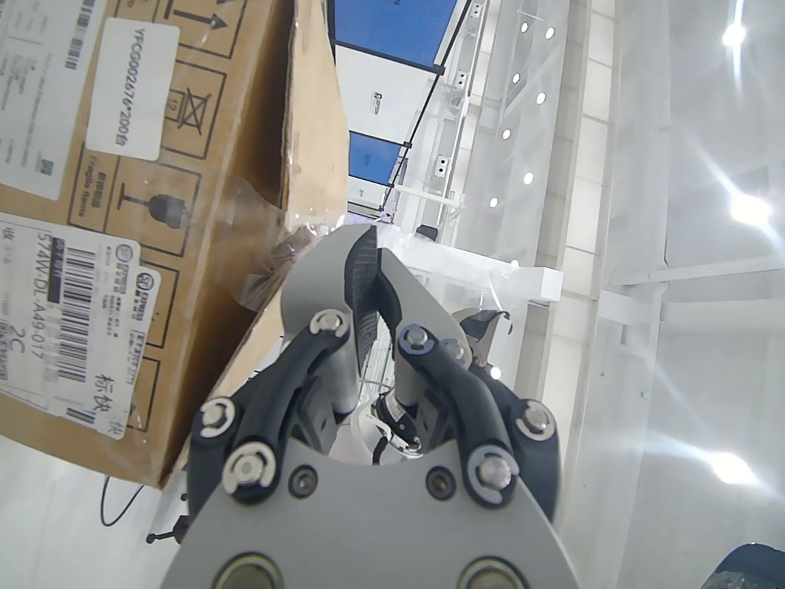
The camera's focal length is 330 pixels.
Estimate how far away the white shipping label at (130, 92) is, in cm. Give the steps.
Actual span ≈ 5.0 cm
Edges: (120, 154), (142, 22)
Span in the image = √((142 - 120)² + (154 - 22)²) = 134 px
Depth = focal length · actual span / span in the image = 330 · 5.0 / 134 = 12.3 cm
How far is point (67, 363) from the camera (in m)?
0.125
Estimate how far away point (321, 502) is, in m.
0.056
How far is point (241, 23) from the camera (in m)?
0.116
